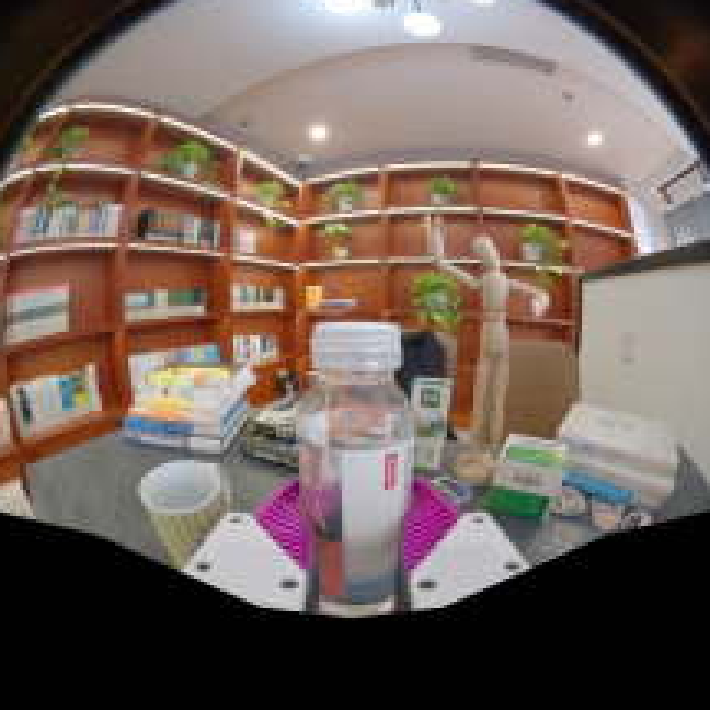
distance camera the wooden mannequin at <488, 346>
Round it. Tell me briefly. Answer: 0.3 m.
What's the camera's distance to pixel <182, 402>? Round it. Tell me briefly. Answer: Roughly 0.4 m from the viewpoint.
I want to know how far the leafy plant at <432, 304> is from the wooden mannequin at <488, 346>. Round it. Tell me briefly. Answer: I'd say 1.8 m.
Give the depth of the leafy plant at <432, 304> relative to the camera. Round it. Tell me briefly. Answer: I'd estimate 2.1 m.
